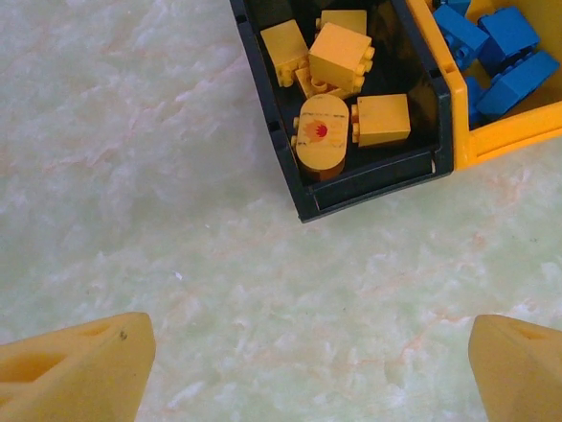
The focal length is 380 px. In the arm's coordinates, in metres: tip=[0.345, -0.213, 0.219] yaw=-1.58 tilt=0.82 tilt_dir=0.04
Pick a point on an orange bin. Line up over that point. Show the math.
Orange bin: at (522, 120)
Spot straight below the gripper: (325, 312)
Offset right in the picture ~ 0.143 m
Offset up in the picture ~ 0.133 m
Picture right, in the arm's axes = (cos(yaw), sin(yaw)) = (cos(-1.58), sin(-1.58)) = (-0.009, -1.000)
Picture up, in the arm's axes = (-sin(yaw), cos(yaw)) = (1.000, -0.009)
Move = offset right * picture right + offset up * picture up = 0.143 * (-0.009, -1.000) + 0.133 * (1.000, -0.009) = (0.132, -0.144) m
New position = tip + move = (0.345, -0.213) + (0.132, -0.144) = (0.477, -0.357) m
Distance to move = sqrt(0.132**2 + (-0.144)**2) = 0.195 m
Lined up already (within 0.02 m)? 0.195 >= 0.02, so no
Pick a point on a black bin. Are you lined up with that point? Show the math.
Black bin: at (378, 187)
Spot straight below the gripper: (325, 312)
Offset right in the picture ~ 0.039 m
Offset up in the picture ~ 0.088 m
Picture right, in the arm's axes = (cos(yaw), sin(yaw)) = (cos(-1.58), sin(-1.58)) = (-0.009, -1.000)
Picture up, in the arm's axes = (-sin(yaw), cos(yaw)) = (1.000, -0.009)
Move = offset right * picture right + offset up * picture up = 0.039 * (-0.009, -1.000) + 0.088 * (1.000, -0.009) = (0.088, -0.040) m
New position = tip + move = (0.345, -0.213) + (0.088, -0.040) = (0.433, -0.253) m
Distance to move = sqrt(0.088**2 + (-0.040)**2) = 0.097 m
Lined up (within 0.02 m)? 0.097 >= 0.02, so no
